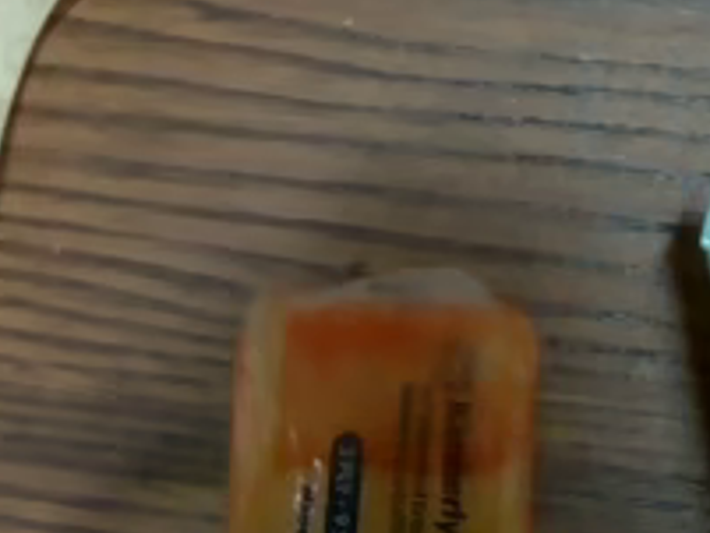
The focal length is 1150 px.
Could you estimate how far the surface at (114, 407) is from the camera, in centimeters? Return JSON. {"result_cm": 15.0}
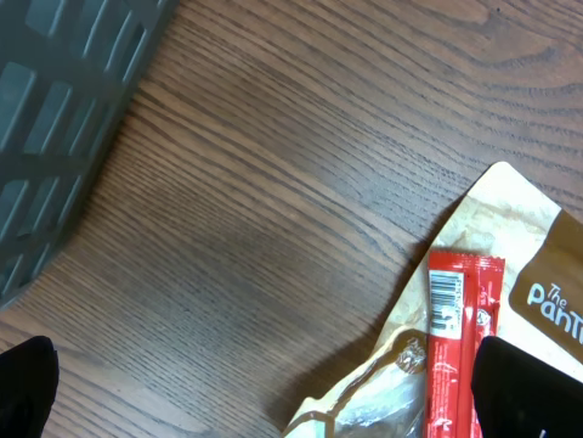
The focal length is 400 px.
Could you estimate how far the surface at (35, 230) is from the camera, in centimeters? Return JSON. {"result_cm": 17.2}
